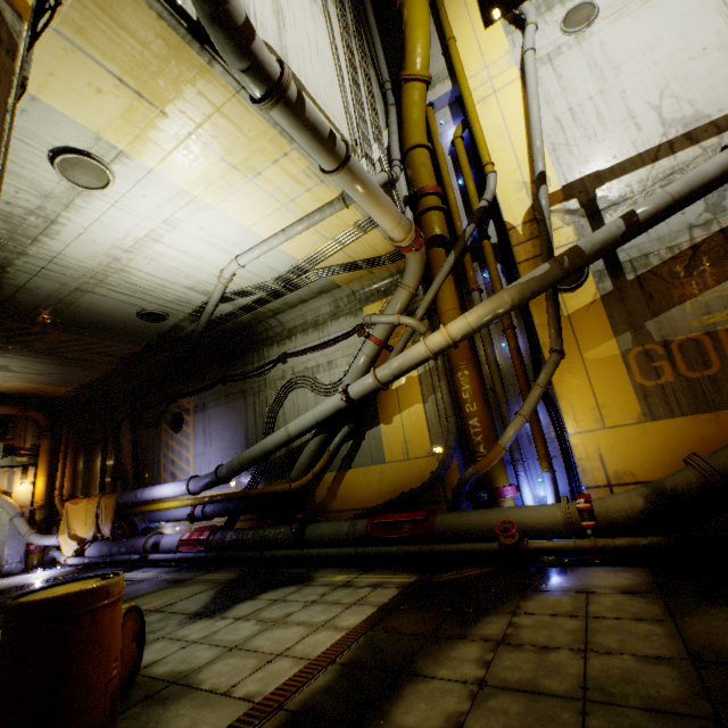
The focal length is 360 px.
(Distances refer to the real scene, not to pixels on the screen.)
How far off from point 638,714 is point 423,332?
7.30 metres

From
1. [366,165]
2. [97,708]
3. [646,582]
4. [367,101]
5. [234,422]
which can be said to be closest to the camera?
[97,708]

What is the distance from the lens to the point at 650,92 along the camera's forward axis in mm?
7816

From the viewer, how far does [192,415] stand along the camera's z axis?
14109mm

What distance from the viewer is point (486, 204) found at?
892 cm

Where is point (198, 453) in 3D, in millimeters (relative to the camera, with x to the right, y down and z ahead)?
(-6152, 3319, 13531)

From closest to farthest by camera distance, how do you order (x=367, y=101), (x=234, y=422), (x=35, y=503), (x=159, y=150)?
(x=159, y=150) → (x=367, y=101) → (x=234, y=422) → (x=35, y=503)

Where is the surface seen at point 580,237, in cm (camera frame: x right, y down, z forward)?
(478, -280, 802)

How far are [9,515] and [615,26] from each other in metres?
25.1

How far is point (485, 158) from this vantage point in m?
9.12

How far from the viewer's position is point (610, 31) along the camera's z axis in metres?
8.48

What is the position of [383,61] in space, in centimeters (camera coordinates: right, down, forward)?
(61, -928, 1118)

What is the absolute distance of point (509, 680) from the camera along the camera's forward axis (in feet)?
9.77

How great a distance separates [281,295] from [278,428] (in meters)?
4.22

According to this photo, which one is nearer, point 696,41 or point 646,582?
point 646,582

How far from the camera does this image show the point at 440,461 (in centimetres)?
850

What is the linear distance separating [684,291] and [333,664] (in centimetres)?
840

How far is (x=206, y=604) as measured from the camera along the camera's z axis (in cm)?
632

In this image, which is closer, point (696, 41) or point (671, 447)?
point (671, 447)

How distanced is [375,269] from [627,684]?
9146 mm

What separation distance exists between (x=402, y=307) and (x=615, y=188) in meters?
5.25

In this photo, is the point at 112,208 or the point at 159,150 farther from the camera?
the point at 112,208

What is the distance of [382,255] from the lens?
375 inches
